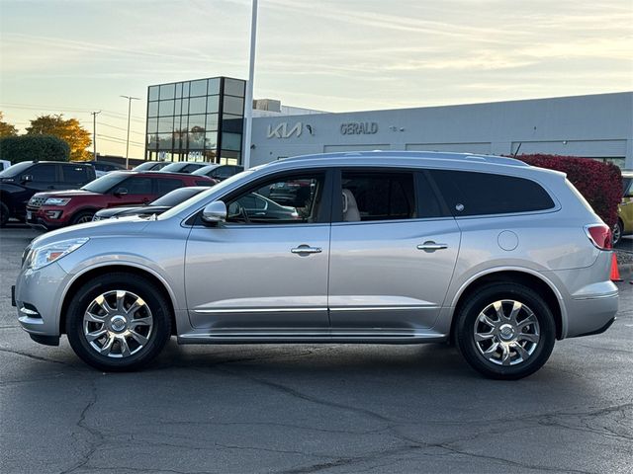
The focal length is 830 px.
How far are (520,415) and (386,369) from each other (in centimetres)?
159

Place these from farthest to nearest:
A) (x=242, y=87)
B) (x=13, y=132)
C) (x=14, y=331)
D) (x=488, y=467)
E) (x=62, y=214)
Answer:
(x=13, y=132), (x=242, y=87), (x=62, y=214), (x=14, y=331), (x=488, y=467)

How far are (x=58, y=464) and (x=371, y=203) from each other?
136 inches

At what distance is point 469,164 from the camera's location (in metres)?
7.27

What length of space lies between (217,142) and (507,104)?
82.5ft

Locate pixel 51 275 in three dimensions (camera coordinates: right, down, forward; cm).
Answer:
(-217, 31, 682)

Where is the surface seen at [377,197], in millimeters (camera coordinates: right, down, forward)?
(520, -342, 7098)

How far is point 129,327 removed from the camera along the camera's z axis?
6.84 metres

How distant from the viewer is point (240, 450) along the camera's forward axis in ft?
16.4

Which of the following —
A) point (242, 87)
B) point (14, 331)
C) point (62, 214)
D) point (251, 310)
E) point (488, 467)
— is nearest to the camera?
point (488, 467)

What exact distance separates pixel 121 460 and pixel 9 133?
75.9 meters

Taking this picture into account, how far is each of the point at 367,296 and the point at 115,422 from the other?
91.5 inches

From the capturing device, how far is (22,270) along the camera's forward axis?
7191mm

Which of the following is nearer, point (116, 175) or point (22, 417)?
point (22, 417)

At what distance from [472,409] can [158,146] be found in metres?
61.4

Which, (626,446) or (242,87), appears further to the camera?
(242,87)

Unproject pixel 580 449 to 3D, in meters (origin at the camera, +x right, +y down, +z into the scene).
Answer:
(1.64, 1.33, 5.17)

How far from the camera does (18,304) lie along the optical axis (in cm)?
713

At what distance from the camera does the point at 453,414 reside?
19.4 feet

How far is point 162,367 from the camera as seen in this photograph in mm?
7094

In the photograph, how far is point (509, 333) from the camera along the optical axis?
22.9ft

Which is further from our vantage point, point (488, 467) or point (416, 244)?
point (416, 244)

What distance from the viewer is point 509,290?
273 inches
